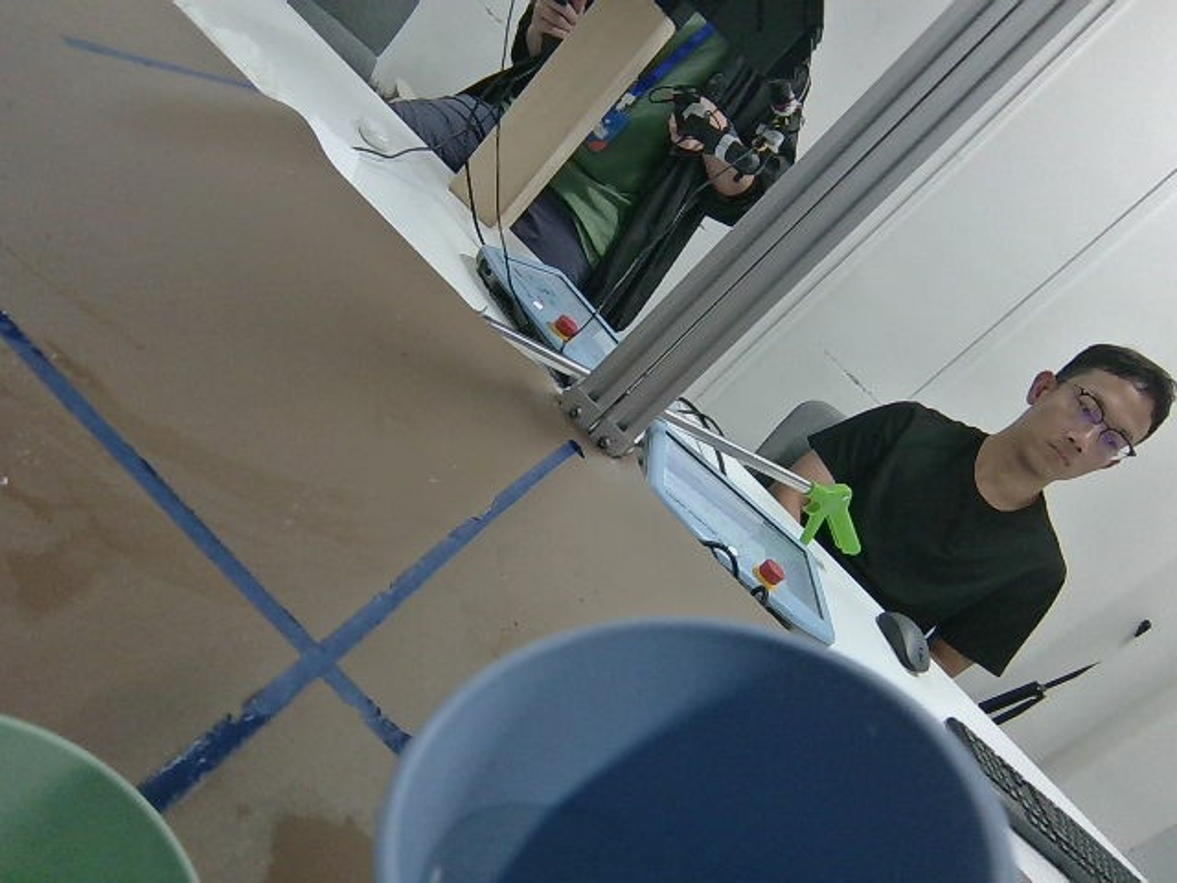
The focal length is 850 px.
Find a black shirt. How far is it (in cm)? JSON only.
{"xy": [975, 571], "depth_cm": 150.2}
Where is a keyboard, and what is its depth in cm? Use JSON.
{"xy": [1043, 826], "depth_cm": 110.0}
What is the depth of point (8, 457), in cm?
28.1
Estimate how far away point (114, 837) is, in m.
0.190
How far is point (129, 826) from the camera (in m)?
0.190
